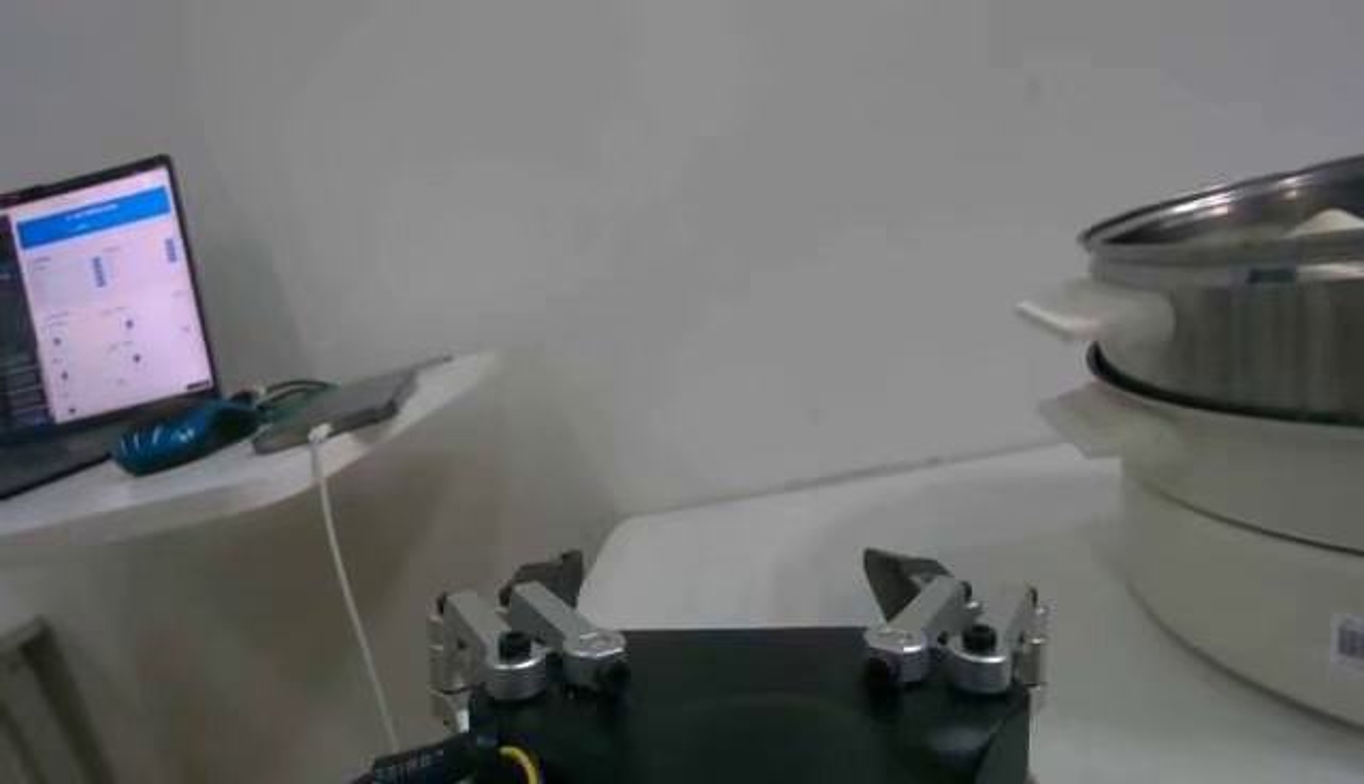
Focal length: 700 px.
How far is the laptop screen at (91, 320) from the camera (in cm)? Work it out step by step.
Actual span ≈ 23.1 cm
Edges: (63, 182), (111, 411)
Apparent span = sqrt((111 - 63)^2 + (411 - 182)^2) = 234 px
Depth = focal length * actual span / apparent span = 700 * 23.1 / 234 = 69.1 cm
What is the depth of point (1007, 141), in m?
0.609
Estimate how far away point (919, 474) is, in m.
0.672
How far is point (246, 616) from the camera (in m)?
0.895
